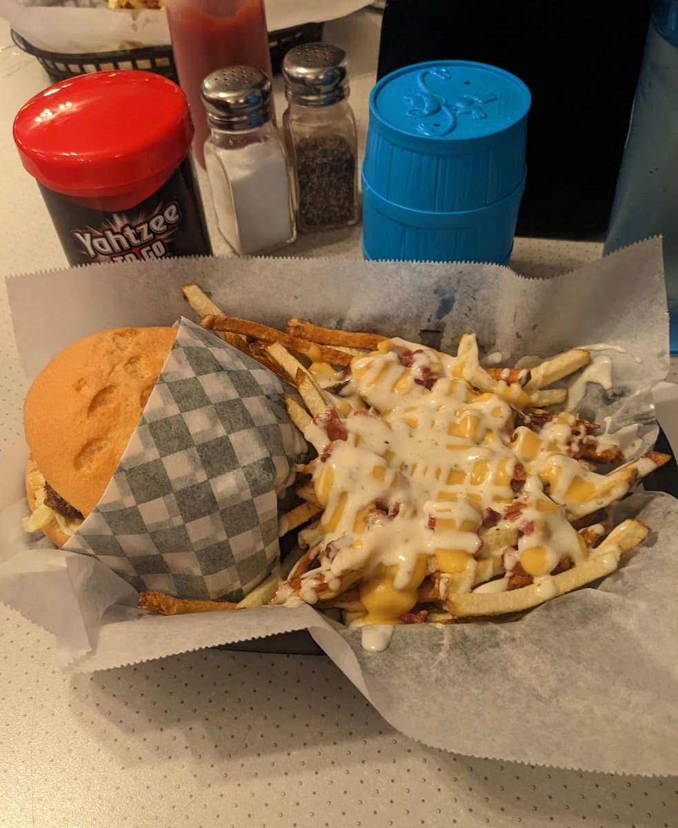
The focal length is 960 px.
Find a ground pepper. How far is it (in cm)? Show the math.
Location: (321, 136)
Edges: (312, 43), (329, 227)
Size in pixels = sqrt((329 - 312)^2 + (227 - 43)^2) = 185 px
Real size: about 9.8 cm
Depth = focal length * real size / size in pixels = 960 * 9.8 / 185 = 50.9 cm
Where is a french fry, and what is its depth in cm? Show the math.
Location: (553, 582)
Edges: (455, 617), (647, 533)
Size in pixels = sqrt((647 - 455)^2 + (617 - 533)^2) = 210 px
Real size: about 7.6 cm
Depth = focal length * real size / size in pixels = 960 * 7.6 / 210 = 34.7 cm
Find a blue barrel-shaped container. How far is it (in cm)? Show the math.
Location: (443, 163)
Edges: (425, 259), (465, 61)
Size in pixels = sqrt((465 - 425)^2 + (259 - 61)^2) = 202 px
Real size: about 8.8 cm
Depth = focal length * real size / size in pixels = 960 * 8.8 / 202 = 41.8 cm
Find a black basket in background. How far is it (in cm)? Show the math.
Location: (153, 55)
Edges: (27, 53), (322, 36)
Size in pixels = sqrt((322 - 27)^2 + (53 - 36)^2) = 295 px
Real size: about 18.2 cm
Depth = focal length * real size / size in pixels = 960 * 18.2 / 295 = 59.2 cm
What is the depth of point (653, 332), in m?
0.40
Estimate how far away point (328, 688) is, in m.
0.36
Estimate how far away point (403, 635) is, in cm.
34.2
